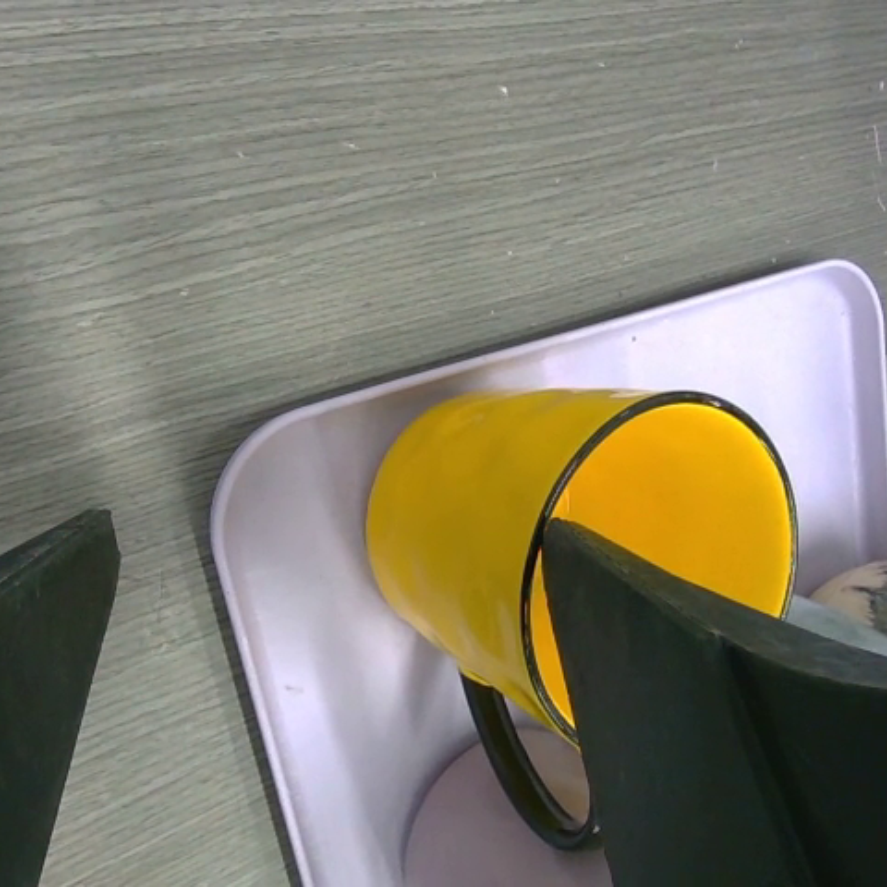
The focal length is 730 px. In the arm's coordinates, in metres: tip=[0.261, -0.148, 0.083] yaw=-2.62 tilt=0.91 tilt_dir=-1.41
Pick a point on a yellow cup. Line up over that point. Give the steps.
Yellow cup: pixel (675, 485)
Spot straight below the gripper: (235, 494)
Error right in the image ≈ 0.111 m
Error up in the image ≈ 0.006 m
Image right, in the arm's axes = (cos(yaw), sin(yaw)) = (cos(-2.62), sin(-2.62)) = (-0.867, -0.498)
Image up, in the arm's axes = (-sin(yaw), cos(yaw)) = (0.498, -0.867)
Move = error right × image right + error up × image up = 0.111 × (-0.867, -0.498) + 0.006 × (0.498, -0.867) = (-0.093, -0.060) m
Goal = tip + move = (0.261, -0.148) + (-0.093, -0.060) = (0.168, -0.208) m
Distance to move = √((-0.093)² + (-0.060)²) = 0.111 m
Already lined up (within 0.02 m)? 0.111 ≥ 0.02, so no
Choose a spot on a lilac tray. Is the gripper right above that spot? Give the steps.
Lilac tray: pixel (302, 629)
Spot straight below the gripper: (235, 494)
Error right in the image ≈ 0.023 m
Error up in the image ≈ -0.043 m
Image right, in the arm's axes = (cos(yaw), sin(yaw)) = (cos(-2.62), sin(-2.62)) = (-0.867, -0.498)
Image up, in the arm's axes = (-sin(yaw), cos(yaw)) = (0.498, -0.867)
Move = error right × image right + error up × image up = 0.023 × (-0.867, -0.498) + (-0.043) × (0.498, -0.867) = (-0.041, 0.026) m
Goal = tip + move = (0.261, -0.148) + (-0.041, 0.026) = (0.220, -0.122) m
Distance to move = √((-0.041)² + 0.026²) = 0.049 m
Lined up (within 0.02 m)? 0.049 ≥ 0.02, so no
